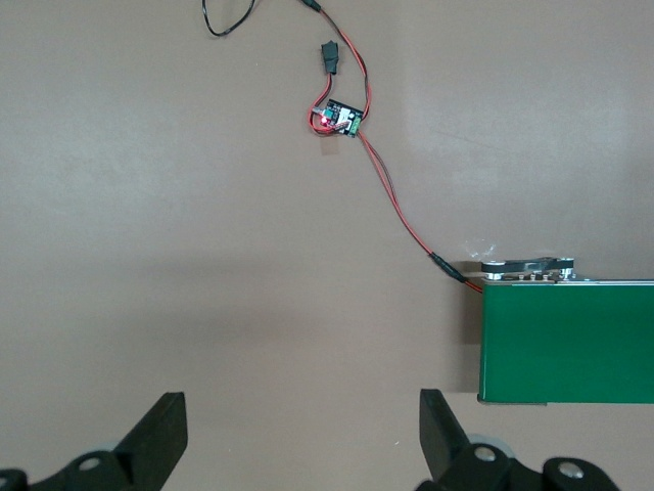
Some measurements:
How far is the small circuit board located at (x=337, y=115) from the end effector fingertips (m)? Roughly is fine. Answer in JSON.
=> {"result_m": 0.42}
